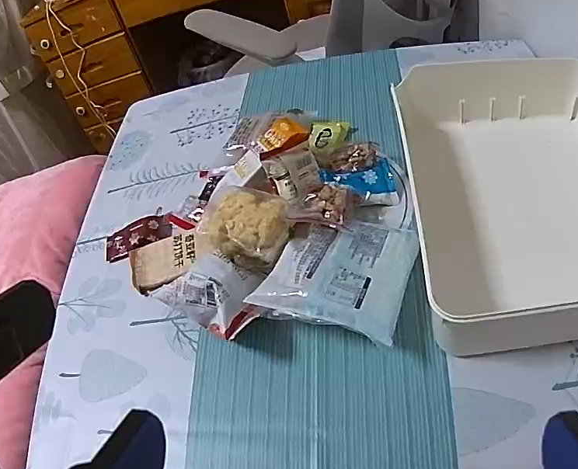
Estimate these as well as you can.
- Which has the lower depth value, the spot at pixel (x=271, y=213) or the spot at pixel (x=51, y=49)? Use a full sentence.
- The nearer to the camera, of the spot at pixel (x=271, y=213) and the spot at pixel (x=51, y=49), is the spot at pixel (x=271, y=213).
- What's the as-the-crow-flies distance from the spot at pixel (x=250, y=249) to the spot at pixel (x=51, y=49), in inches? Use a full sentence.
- The Euclidean distance from the spot at pixel (x=250, y=249) to the spot at pixel (x=51, y=49) measures 53.0 inches.
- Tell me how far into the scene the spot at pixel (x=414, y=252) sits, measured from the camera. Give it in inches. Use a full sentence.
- The camera depth at the spot at pixel (x=414, y=252) is 17.4 inches.
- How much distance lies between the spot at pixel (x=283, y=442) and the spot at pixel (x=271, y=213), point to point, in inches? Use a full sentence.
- The direct distance between the spot at pixel (x=283, y=442) and the spot at pixel (x=271, y=213) works out to 8.2 inches.
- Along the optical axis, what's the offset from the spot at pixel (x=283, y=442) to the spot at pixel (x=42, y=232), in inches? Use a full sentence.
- Taking the spot at pixel (x=283, y=442) as the reference, the spot at pixel (x=42, y=232) is farther away by 18.3 inches.
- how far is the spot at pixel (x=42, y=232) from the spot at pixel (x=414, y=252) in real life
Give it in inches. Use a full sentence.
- The actual distance between the spot at pixel (x=414, y=252) and the spot at pixel (x=42, y=232) is close to 28.4 inches.
